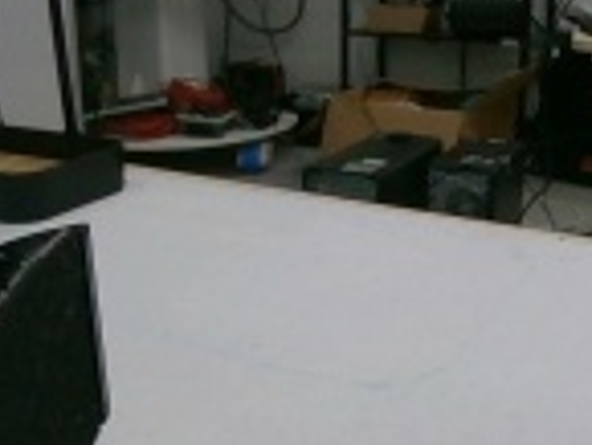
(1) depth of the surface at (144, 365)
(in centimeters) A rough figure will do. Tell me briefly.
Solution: The surface at (144, 365) is at a depth of 34 cm.
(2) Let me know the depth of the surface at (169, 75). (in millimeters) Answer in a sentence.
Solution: The camera sees the surface at (169, 75) at a depth of 3249 mm.
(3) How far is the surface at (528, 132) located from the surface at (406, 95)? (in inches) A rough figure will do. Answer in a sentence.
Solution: The direct distance between the surface at (528, 132) and the surface at (406, 95) works out to 17 in.
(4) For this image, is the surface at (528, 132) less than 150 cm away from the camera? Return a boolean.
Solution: False
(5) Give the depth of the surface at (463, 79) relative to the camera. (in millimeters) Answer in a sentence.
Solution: In camera coordinates, the surface at (463, 79) has a depth of 3310 mm.
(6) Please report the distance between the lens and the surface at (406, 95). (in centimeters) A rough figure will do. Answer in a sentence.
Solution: The surface at (406, 95) appears at a camera distance of 299 cm.
